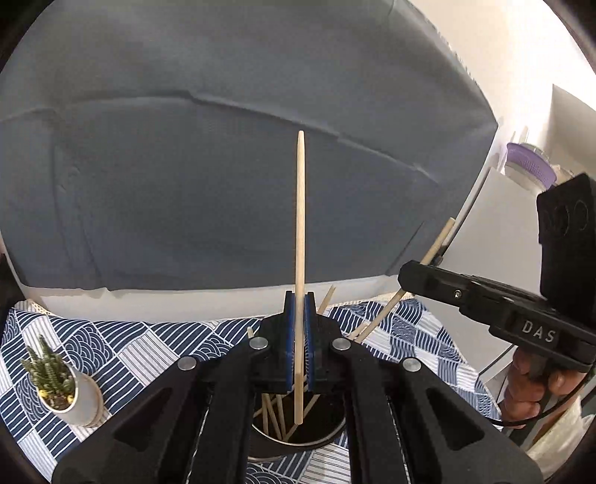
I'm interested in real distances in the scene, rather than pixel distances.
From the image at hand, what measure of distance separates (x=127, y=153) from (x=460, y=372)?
77.4 centimetres

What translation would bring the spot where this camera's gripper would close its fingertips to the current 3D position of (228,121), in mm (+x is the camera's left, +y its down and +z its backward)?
(81, -178, -105)

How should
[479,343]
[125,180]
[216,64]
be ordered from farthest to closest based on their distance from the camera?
1. [479,343]
2. [125,180]
3. [216,64]

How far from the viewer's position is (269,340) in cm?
8.4

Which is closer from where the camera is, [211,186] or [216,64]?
[216,64]

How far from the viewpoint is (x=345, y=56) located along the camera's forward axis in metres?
0.229

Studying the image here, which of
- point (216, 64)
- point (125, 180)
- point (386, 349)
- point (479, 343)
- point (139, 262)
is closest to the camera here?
point (216, 64)

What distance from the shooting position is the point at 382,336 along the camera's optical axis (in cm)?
44.4

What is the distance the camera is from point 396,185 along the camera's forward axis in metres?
0.418

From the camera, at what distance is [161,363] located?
251mm

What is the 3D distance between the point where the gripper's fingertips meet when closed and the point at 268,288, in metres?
0.332

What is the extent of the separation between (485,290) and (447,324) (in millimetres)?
819

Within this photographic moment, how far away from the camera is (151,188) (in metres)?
0.242

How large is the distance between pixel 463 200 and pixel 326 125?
58.5 cm

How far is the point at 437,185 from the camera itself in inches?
18.84

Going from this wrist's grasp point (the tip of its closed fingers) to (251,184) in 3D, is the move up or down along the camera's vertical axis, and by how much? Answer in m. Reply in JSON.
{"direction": "up", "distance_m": 0.114}

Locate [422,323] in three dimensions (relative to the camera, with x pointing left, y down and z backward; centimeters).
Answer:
(-32.5, 20.8, -50.5)

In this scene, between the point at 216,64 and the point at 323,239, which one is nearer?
the point at 216,64

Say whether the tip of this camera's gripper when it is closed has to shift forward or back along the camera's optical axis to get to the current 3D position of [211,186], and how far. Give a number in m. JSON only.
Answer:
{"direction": "forward", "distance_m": 0.148}

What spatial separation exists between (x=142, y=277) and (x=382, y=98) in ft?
1.569

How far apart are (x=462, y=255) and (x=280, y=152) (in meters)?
0.755

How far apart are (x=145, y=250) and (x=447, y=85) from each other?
62.6 cm

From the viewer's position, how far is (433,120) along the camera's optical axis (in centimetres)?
35.3

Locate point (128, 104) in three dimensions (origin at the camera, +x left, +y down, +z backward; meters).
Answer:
(0.187, -0.154, -0.167)

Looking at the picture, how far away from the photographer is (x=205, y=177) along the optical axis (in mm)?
266

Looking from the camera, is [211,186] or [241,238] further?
[241,238]

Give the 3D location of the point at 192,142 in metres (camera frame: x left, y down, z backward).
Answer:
(0.124, -0.118, -0.232)
